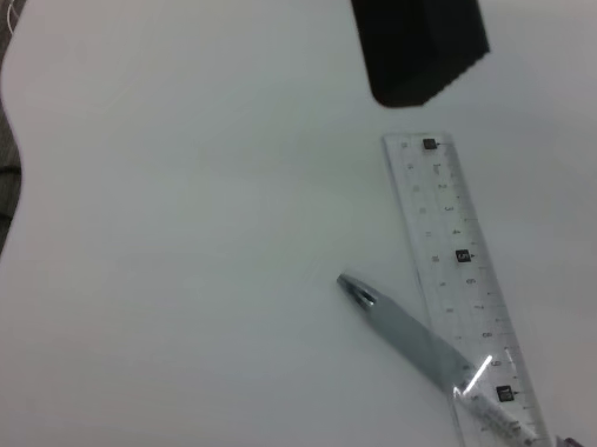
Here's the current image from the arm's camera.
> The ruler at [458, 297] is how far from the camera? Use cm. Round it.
25
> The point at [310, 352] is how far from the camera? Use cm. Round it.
24
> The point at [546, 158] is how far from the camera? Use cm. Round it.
27
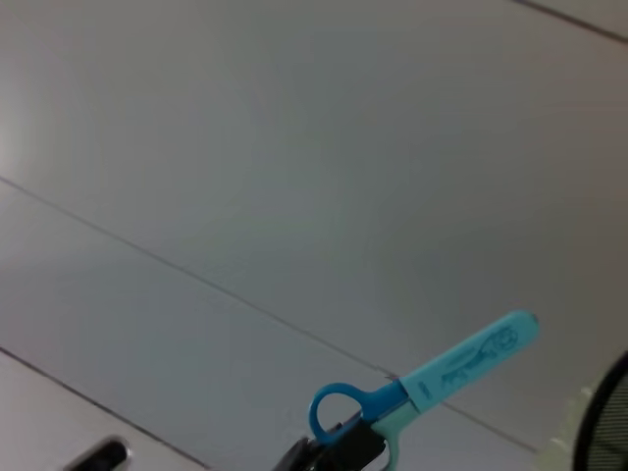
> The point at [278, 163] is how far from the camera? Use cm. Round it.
56
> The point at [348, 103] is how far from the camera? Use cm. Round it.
50
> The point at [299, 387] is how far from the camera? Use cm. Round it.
73
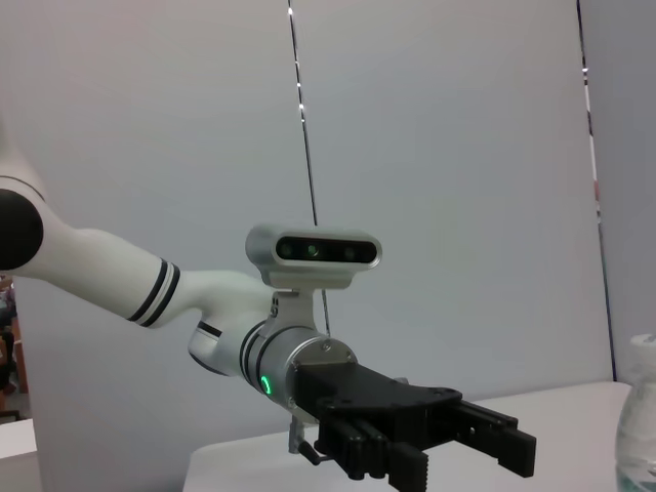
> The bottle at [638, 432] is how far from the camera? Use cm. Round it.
37
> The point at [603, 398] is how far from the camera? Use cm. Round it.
82
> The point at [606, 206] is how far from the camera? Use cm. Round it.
87
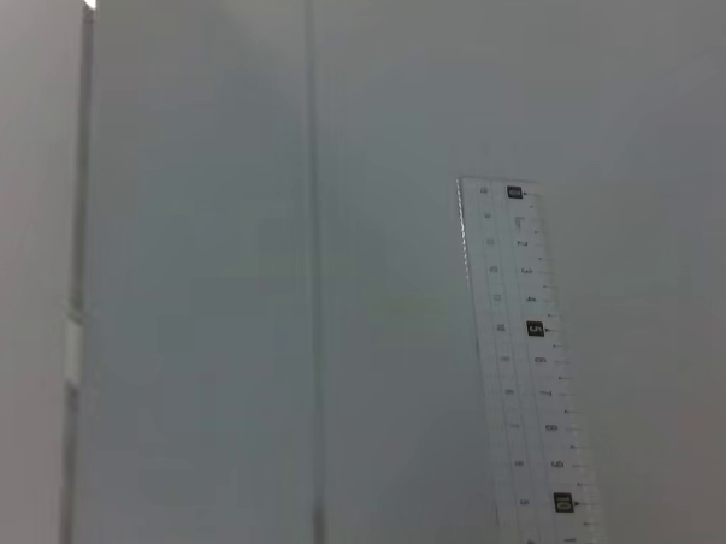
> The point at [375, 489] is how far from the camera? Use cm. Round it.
53
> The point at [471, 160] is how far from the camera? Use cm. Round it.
51
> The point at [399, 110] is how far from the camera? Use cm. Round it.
56
